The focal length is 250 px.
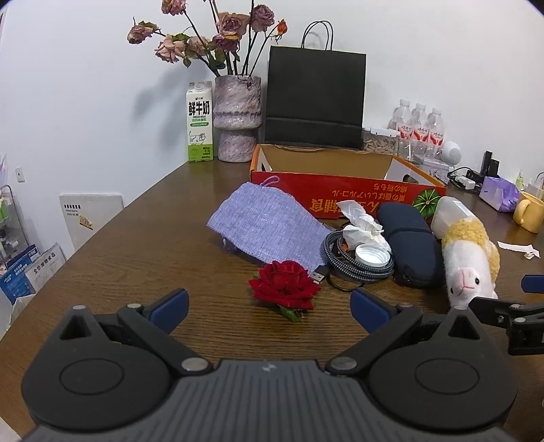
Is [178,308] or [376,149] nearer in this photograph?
[178,308]

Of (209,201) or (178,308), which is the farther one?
(209,201)

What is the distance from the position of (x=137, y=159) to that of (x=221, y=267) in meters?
0.748

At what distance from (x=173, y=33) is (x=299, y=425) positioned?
92.9 centimetres

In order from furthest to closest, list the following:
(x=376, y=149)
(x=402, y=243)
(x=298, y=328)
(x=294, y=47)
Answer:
(x=376, y=149)
(x=294, y=47)
(x=402, y=243)
(x=298, y=328)

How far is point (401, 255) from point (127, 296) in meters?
0.298

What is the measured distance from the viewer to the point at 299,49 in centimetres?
53.5

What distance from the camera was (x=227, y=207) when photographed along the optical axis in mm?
300

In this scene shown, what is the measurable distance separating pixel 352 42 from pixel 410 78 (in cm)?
21.5

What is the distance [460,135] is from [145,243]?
38.28 inches

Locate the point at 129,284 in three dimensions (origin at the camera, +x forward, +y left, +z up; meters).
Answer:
(0.240, 0.151, -0.060)

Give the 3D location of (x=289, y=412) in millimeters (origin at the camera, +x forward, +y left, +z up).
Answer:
(43, -4, -38)

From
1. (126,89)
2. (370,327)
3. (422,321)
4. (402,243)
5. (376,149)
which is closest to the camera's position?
(422,321)

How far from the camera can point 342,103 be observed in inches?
22.89

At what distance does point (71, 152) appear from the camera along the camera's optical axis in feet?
2.659

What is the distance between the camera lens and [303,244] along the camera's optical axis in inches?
11.22

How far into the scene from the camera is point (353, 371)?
0.056 m

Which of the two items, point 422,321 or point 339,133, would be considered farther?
point 339,133

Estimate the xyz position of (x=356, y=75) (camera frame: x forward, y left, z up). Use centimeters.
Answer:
(53.9, -22.2, 39.1)

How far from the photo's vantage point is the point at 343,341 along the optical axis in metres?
0.191

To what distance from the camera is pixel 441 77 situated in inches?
22.99

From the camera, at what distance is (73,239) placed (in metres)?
1.016

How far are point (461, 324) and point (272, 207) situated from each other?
0.249 meters
